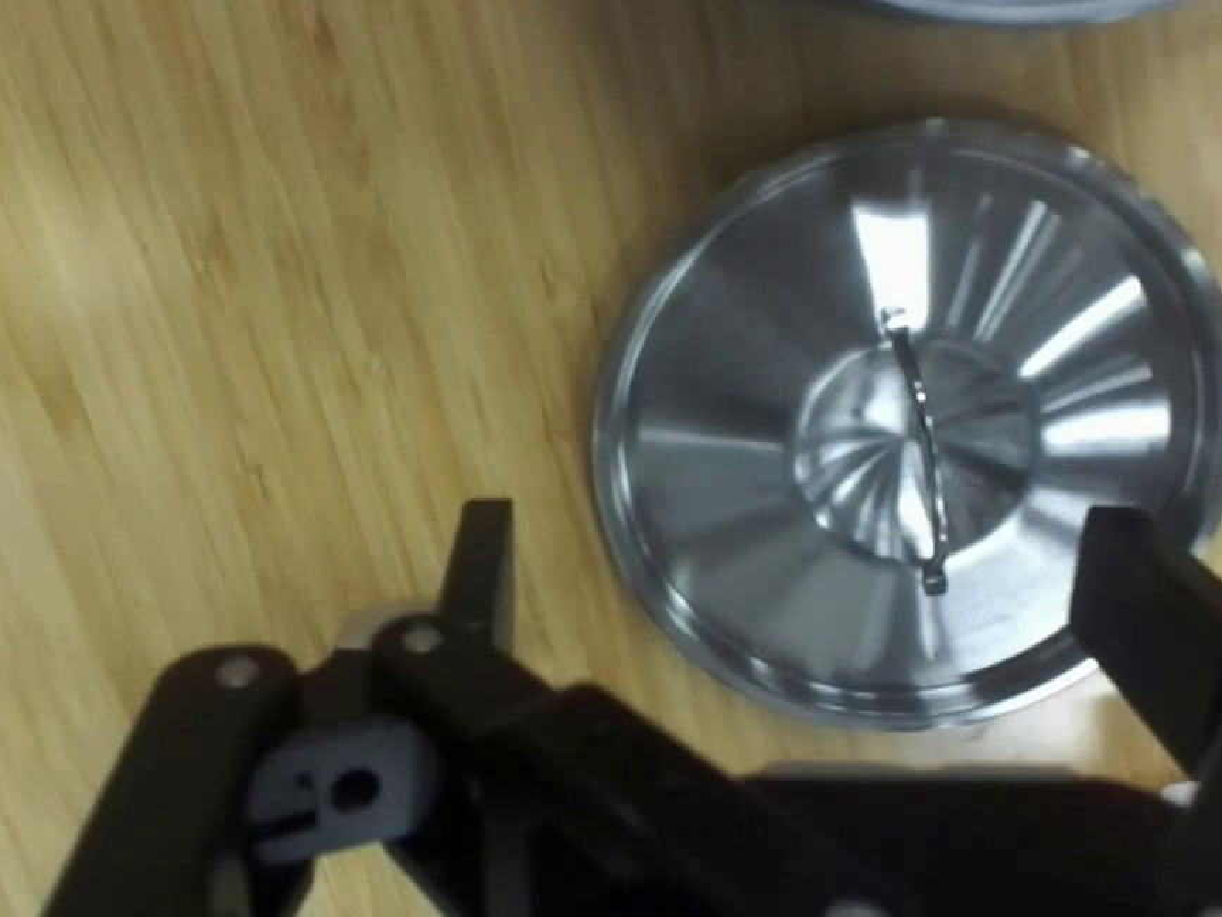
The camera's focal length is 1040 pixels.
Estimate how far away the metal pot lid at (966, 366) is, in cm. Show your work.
Real size ≈ 12.2 cm
Opposite edges: (698, 660), (1132, 185)
Size in pixels = √((1132 - 698)² + (660 - 185)²) = 643 px
Depth = focal length × real size / size in pixels = 1040 × 12.2 / 643 = 19.7 cm
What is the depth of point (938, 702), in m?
0.215
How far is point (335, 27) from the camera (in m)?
0.191
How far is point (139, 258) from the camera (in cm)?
20.4
